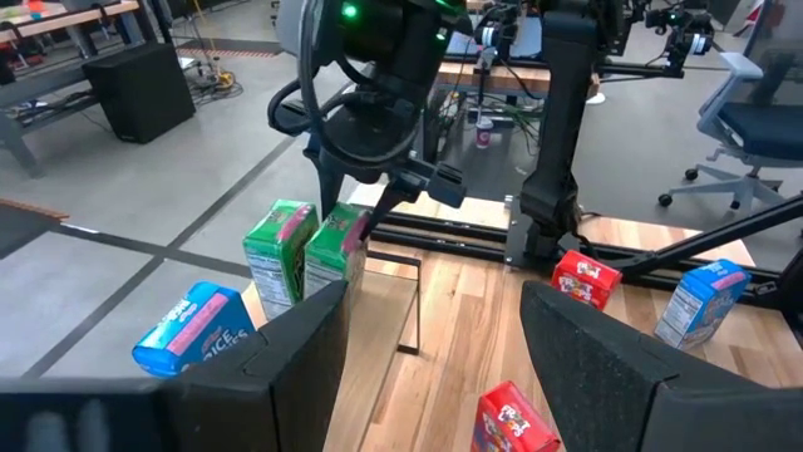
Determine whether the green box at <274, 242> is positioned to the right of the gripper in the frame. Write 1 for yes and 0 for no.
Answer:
0
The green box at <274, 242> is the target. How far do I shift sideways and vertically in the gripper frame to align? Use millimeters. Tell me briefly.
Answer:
Move 128 millimeters left and 81 millimeters down.
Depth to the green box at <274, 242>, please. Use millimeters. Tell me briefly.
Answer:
The camera is 367 millimeters from the green box at <274, 242>.
